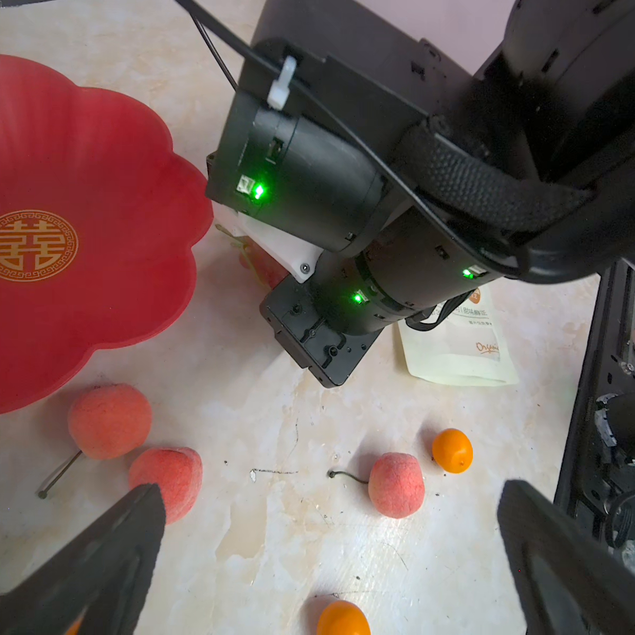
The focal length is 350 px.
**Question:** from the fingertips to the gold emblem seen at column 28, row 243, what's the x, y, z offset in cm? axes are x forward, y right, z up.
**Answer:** 16.7, -22.0, 9.1

